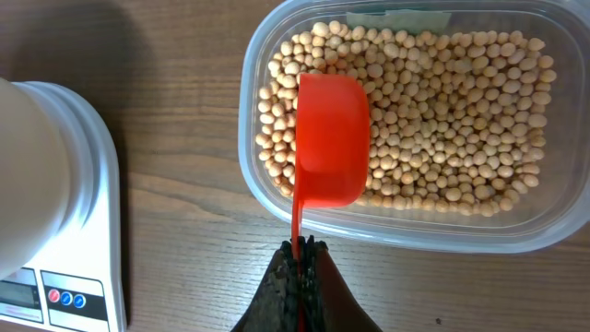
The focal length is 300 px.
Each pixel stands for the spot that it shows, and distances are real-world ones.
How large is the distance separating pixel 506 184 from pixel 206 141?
0.199m

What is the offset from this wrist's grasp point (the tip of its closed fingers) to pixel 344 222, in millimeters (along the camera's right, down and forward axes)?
(26, -6, 54)

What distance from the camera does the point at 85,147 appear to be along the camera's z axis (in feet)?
0.744

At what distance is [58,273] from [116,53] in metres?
0.197

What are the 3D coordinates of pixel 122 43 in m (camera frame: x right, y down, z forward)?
(-0.144, -0.102, 0.251)

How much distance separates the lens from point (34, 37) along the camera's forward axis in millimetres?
271

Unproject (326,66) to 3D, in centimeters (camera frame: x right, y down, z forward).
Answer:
(1.8, -5.1, 15.7)

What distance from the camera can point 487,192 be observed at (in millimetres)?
150

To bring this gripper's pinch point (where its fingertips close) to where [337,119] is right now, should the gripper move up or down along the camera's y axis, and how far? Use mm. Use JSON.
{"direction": "up", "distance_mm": 52}

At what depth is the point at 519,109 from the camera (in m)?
0.143

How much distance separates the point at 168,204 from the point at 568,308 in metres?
0.292

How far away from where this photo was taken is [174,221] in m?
0.250

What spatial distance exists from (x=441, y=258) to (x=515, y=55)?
0.435 ft

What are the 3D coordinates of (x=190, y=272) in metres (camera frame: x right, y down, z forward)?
(-0.085, 0.091, 0.250)

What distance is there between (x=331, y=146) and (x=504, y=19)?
0.344 feet

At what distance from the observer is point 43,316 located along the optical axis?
0.270 metres

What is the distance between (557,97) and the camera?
5.36 inches

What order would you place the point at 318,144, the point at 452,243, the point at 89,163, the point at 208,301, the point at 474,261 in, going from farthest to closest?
the point at 208,301
the point at 89,163
the point at 474,261
the point at 452,243
the point at 318,144

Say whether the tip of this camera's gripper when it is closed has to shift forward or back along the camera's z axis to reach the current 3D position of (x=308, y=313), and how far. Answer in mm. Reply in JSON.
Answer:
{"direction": "back", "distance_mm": 32}

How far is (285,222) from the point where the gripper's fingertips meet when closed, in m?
0.134

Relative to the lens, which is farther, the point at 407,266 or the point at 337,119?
the point at 407,266

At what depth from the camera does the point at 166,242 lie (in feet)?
0.831

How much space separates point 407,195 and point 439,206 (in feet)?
0.053

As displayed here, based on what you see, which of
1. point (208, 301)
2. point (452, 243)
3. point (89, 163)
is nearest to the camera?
point (452, 243)

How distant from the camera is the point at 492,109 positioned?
0.147 meters

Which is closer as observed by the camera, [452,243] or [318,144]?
[318,144]

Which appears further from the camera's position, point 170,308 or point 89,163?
point 170,308
